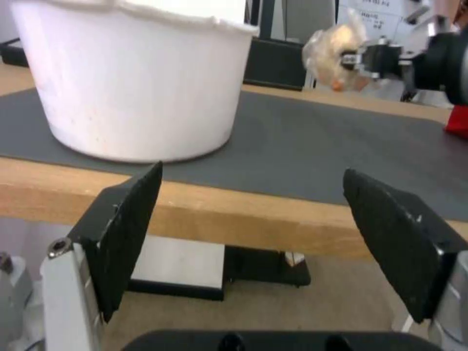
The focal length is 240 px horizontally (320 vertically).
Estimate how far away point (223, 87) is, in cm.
22.2
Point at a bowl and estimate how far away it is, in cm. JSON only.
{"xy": [136, 82], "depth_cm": 18.0}
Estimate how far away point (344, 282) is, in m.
1.284
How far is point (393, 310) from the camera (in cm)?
117.5
